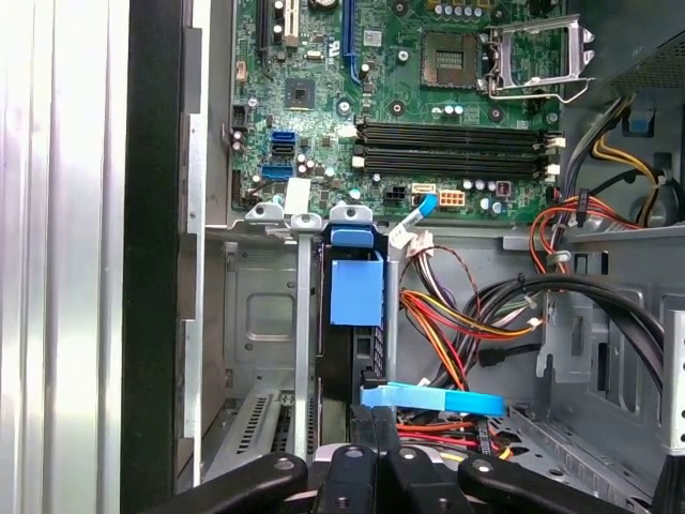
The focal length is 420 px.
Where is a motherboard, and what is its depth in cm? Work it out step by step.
Position in the image: (360, 99)
Edge pixels: (231, 111), (559, 111)
Span in the image = 559 - 231 = 328 px
True span ~ 24.5 cm
Depth = focal length * true span / span in the image = 420 * 24.5 / 328 = 31.4 cm
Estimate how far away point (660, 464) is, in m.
0.221
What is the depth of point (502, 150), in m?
0.312
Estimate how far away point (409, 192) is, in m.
0.310
